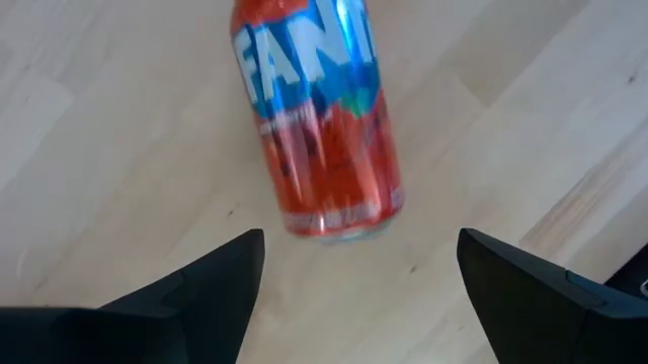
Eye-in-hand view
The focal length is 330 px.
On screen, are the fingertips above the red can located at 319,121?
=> no
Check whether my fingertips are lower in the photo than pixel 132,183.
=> yes
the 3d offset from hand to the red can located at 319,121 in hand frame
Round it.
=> 1 centimetre left, 3 centimetres up, 4 centimetres forward
